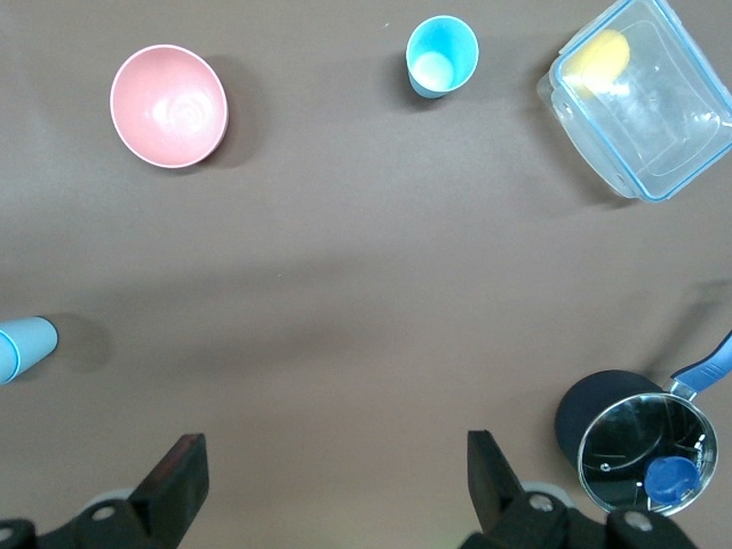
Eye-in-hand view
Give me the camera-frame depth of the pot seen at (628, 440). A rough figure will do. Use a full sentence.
In this image, the depth of the pot seen at (628, 440) is roughly 59 centimetres.
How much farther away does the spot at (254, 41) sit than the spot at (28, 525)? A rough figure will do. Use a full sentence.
Relative to the camera, the spot at (254, 41) is deeper than the spot at (28, 525) by 44 centimetres.
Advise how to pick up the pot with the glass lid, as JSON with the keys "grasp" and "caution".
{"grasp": "hold it by the blue handle", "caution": "keep it level so the glass lid doesn't slide off"}
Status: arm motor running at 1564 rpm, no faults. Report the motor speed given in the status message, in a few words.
1564 rpm
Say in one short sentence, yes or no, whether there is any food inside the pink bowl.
No, the pink bowl is empty.
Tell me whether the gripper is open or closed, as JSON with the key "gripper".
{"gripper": "open"}
